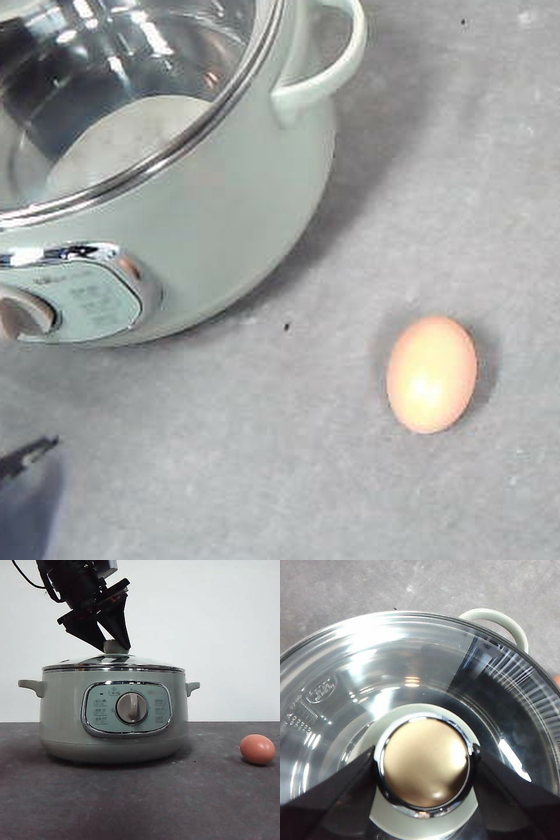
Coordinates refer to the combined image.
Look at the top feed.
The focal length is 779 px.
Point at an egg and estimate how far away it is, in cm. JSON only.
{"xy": [430, 375], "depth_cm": 36.7}
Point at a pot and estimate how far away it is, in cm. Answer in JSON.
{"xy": [234, 209], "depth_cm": 36.4}
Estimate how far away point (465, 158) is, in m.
0.46
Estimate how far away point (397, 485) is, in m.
0.38
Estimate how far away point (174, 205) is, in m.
0.34
